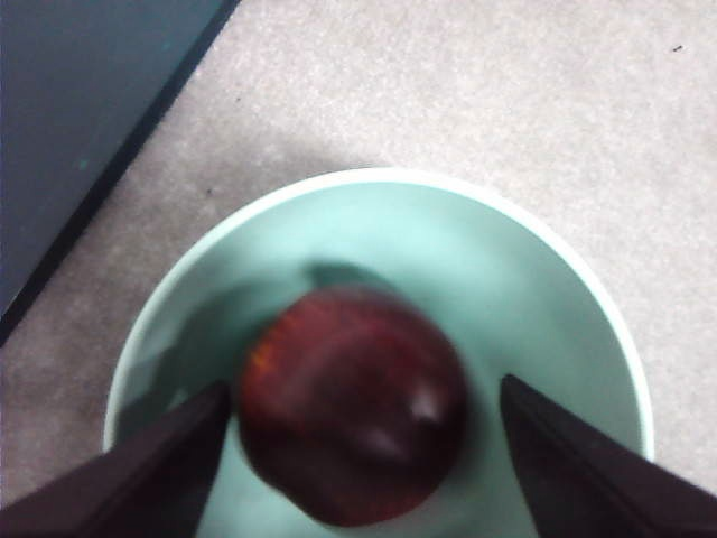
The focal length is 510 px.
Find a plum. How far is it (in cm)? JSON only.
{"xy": [353, 421], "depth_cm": 10.7}
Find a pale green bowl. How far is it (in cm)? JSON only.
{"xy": [370, 181], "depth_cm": 12.2}
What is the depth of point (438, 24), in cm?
18.8
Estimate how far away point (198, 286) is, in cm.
12.3
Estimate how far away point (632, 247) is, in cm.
18.0
